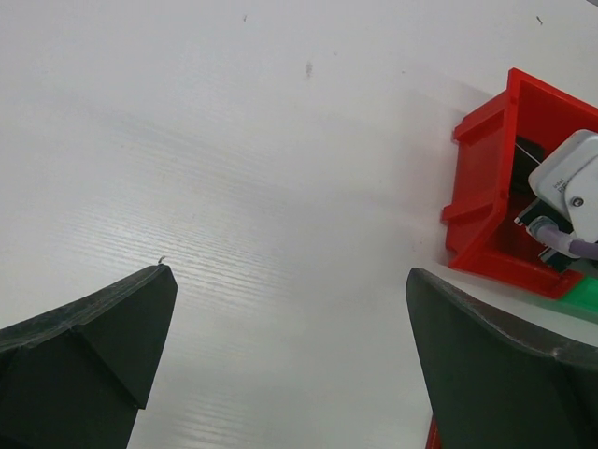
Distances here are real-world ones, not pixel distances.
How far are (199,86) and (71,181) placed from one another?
0.128 metres

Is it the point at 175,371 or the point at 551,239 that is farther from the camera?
the point at 175,371

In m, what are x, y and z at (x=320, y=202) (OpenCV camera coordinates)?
(0.018, -0.019, 0.357)

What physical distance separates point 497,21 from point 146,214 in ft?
1.472

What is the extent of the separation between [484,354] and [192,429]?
26.6cm

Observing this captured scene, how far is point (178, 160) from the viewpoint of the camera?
32.8 cm

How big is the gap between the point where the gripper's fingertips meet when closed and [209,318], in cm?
18.1

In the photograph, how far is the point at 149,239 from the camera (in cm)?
30.8

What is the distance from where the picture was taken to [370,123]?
389 millimetres

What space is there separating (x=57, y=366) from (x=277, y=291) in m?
0.252

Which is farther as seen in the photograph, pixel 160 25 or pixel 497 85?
pixel 497 85

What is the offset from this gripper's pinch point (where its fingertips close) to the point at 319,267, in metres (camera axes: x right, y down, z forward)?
(0.021, 0.019, 0.195)

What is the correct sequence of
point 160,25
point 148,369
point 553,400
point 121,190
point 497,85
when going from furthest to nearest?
1. point 497,85
2. point 160,25
3. point 121,190
4. point 148,369
5. point 553,400

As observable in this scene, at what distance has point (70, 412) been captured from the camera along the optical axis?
0.085 metres

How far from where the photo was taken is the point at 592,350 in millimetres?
75

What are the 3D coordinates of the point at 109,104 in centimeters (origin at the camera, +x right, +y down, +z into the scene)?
(-14.9, -9.5, 32.0)

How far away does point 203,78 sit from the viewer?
1.143 ft

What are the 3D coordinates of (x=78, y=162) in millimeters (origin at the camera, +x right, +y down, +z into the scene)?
(-166, -47, 304)

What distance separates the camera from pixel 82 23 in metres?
0.327

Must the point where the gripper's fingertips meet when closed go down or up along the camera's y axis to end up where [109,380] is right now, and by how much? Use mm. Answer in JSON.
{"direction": "down", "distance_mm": 21}

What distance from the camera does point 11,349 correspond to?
0.072 meters

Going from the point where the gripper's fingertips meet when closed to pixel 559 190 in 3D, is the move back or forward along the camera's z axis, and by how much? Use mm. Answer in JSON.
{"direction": "forward", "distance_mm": 70}

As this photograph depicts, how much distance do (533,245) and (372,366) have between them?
0.214 m

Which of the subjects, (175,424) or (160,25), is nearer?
(175,424)

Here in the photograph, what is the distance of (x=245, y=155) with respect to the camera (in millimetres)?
345

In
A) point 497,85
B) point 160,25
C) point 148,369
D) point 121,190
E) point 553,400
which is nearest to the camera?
point 553,400

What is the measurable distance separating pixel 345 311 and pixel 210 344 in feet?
0.373
